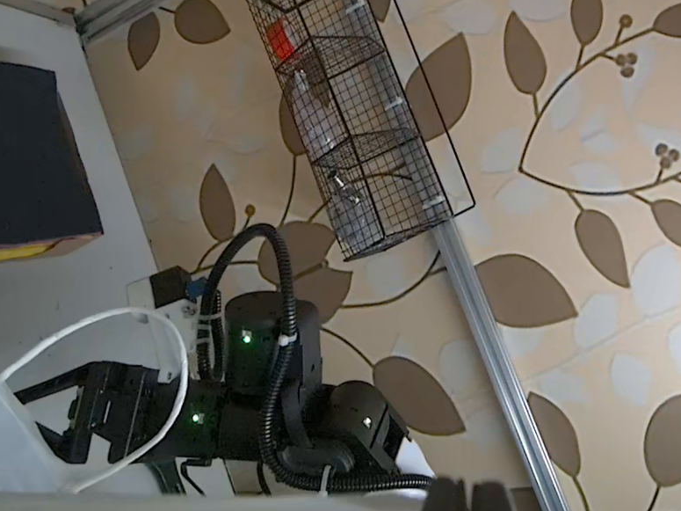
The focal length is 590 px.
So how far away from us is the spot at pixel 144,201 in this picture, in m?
1.02 m
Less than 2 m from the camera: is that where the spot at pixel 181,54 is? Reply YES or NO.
YES
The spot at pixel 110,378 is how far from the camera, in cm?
51 cm
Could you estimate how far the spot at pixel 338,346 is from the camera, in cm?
91 cm
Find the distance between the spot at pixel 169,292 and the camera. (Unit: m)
0.57 m
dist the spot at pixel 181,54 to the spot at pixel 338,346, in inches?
19 in
